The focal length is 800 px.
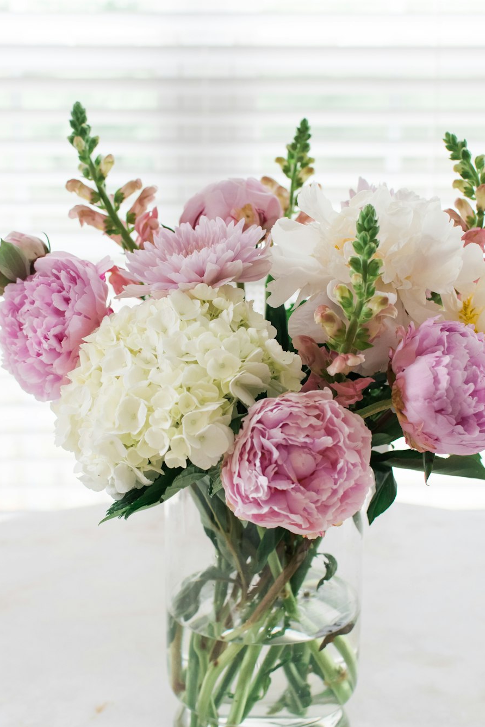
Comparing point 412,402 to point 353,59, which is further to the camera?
point 353,59

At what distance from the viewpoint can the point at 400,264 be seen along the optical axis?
536 millimetres

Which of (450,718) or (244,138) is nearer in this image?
(450,718)

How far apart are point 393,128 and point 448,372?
5.57 ft

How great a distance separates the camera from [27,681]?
0.82 metres

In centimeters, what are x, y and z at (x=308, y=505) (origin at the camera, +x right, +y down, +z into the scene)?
(4, 9, 50)

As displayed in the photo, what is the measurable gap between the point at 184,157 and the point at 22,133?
0.42 m

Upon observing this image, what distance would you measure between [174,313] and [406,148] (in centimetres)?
165

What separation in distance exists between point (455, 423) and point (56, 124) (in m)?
1.78

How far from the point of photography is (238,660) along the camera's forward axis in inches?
25.7

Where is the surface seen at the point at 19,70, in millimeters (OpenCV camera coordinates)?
(-556, -731, 1994)

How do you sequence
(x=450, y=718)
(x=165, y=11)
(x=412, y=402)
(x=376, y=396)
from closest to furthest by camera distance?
1. (x=412, y=402)
2. (x=376, y=396)
3. (x=450, y=718)
4. (x=165, y=11)

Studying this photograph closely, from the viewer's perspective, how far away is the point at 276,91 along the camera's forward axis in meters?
2.01

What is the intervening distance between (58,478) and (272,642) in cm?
159

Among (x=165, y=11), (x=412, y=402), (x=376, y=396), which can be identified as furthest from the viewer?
(x=165, y=11)

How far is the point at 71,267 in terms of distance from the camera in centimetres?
60

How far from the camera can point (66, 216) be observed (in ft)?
6.79

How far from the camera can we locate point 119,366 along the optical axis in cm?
55

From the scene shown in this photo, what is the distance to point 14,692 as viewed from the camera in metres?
0.81

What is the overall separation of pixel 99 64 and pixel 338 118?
0.61 metres

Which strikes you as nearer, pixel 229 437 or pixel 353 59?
pixel 229 437

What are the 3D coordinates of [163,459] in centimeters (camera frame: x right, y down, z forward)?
(-5, 7, 55)

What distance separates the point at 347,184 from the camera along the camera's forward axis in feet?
6.79
